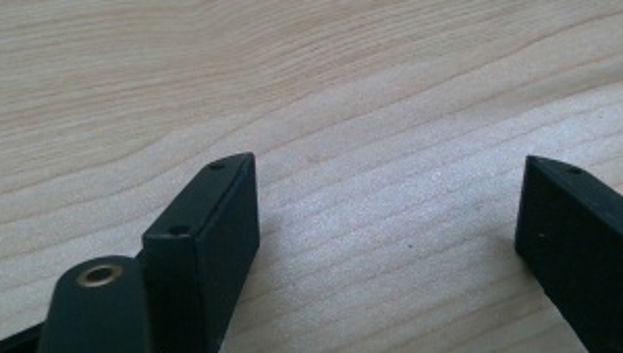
Input: How far away from the viewer does the spot at pixel <607, 187> sit?
Options: 7.2 in | 11.3 in | 4.6 in | 3.0 in
Output: 3.0 in
Input: How far away from the viewer does the spot at pixel <412, 163> sit?
Options: 4.7 in | 9.2 in
Output: 4.7 in
Input: How far away from the viewer does the spot at pixel <412, 175> sit?
Options: 4.6 in | 23.5 in | 8.0 in | 13.7 in
Output: 4.6 in
Input: How far away from the viewer does the spot at pixel <171, 94> sit?
Options: 5.3 in | 3.0 in
Output: 5.3 in
Input: How far away from the viewer does the spot at pixel <599, 46> sit?
Options: 1.1 in | 11.6 in | 5.3 in | 2.4 in
Output: 5.3 in
Input: How far away from the viewer does the spot at pixel <262, 293> sit?
Options: 1.2 in | 4.2 in | 0.7 in | 2.3 in
Output: 4.2 in
Input: Tell me the distance from the viewpoint to the spot at pixel <244, 327>.
Options: 4.1 in | 1.9 in
Output: 4.1 in
Input: What's the distance between the spot at pixel <412, 163> and the spot at pixel <607, 187>?
Options: 3.7 in | 2.0 in
Output: 2.0 in
